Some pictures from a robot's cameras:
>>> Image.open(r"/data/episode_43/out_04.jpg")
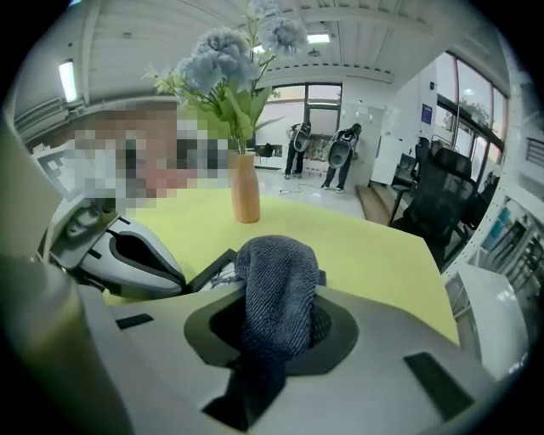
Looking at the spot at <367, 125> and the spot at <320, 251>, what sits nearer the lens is the spot at <320, 251>.
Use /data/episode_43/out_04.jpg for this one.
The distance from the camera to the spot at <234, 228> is 25 cm.
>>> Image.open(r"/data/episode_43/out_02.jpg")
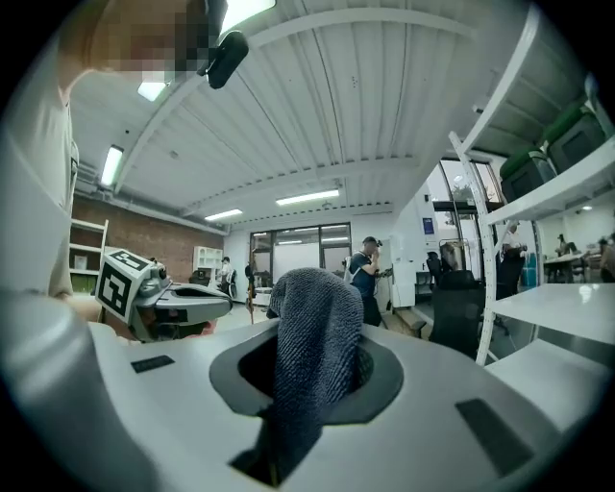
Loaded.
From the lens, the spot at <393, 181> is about 259 cm away.
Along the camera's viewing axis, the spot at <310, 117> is 138 cm out.
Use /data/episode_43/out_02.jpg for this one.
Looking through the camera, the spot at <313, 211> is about 430 cm away.
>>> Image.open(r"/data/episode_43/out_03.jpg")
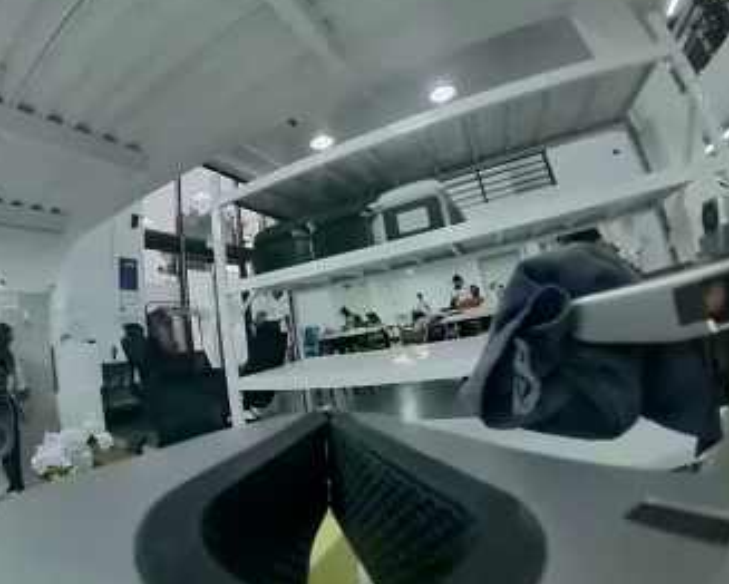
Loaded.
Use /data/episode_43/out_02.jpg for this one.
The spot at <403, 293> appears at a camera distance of 288 cm.
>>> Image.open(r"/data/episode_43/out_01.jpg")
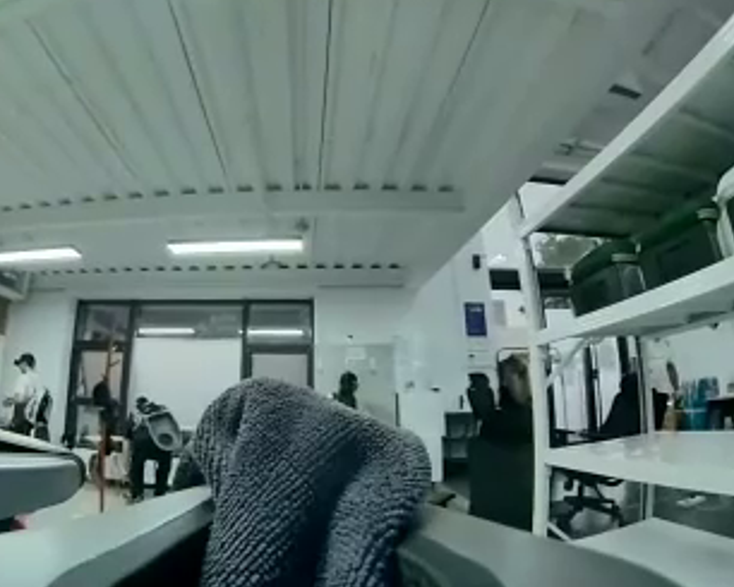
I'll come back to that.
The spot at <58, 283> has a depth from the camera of 405 cm.
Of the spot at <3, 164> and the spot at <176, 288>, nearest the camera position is the spot at <3, 164>.
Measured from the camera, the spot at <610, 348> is 558 cm away.
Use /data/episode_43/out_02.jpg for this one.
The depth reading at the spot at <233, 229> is 515 cm.
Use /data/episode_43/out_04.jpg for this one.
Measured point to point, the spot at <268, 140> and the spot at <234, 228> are 427 cm apart.
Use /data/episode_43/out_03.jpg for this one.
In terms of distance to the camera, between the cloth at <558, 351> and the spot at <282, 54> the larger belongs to the spot at <282, 54>.
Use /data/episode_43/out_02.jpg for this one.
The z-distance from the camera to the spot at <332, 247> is 425 cm.
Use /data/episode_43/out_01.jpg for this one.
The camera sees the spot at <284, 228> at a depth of 362 cm.
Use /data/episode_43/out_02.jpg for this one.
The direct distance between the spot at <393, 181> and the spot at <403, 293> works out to 247 cm.
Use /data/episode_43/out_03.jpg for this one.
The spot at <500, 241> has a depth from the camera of 133 cm.
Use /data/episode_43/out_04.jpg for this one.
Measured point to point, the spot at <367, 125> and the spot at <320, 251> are 328 cm apart.
